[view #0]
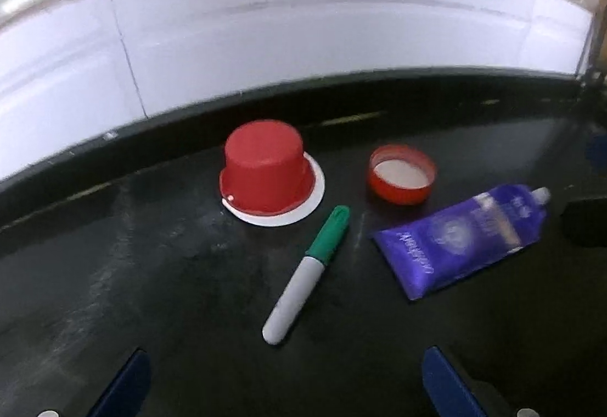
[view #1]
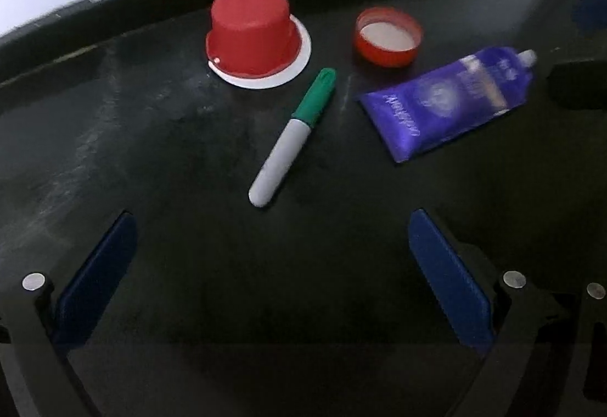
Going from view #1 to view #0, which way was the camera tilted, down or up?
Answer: up
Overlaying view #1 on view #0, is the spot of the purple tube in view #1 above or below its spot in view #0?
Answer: above
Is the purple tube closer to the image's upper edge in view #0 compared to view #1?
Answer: no
